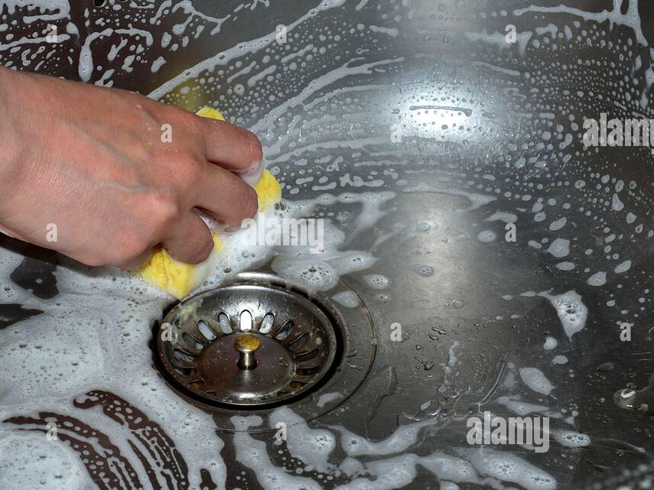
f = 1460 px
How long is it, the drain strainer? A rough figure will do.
3 in
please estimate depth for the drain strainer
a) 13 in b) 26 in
b
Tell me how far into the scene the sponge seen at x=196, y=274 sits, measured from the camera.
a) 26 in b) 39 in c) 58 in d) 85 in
a
